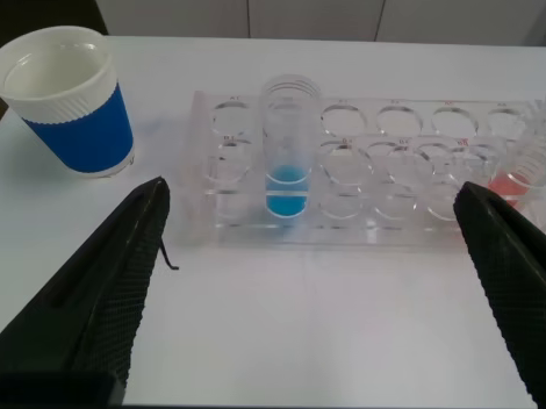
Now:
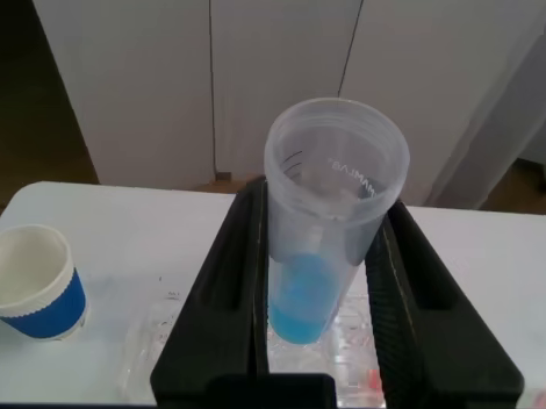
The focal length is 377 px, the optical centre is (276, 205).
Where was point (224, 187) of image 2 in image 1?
hidden
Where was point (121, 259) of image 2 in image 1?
[167, 103]
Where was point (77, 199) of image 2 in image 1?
[114, 50]
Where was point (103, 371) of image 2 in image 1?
hidden
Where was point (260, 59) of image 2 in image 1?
out of view
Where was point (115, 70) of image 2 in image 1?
out of view
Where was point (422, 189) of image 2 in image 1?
hidden
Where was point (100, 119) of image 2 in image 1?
[130, 28]
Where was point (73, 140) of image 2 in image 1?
hidden
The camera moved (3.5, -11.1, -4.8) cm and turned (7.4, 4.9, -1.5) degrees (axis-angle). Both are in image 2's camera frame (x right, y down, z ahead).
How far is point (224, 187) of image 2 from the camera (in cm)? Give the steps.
Same point in image 1: hidden, so can't triangulate
Depth by eye ≈ 144.3 cm
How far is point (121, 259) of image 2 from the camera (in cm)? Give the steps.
Same point in image 1: (167, 103)
Lens distortion: small
With the camera's turn undone = (167, 103) rotated by (-7.4, -4.9, 1.5) degrees = (137, 148)
Disparity in y = 148 − 259 = -111 px
Pixels from centre = 148 − 205 = -57 px
Depth = (focal length × move down − pixels from centre × move ahead) / disparity = (377 × (-11.1) − (-57) × (-4.8)) / (-111) = (-4184.7 − 273.6) / (-111) = -4458.3 / (-111) = 40.2 cm
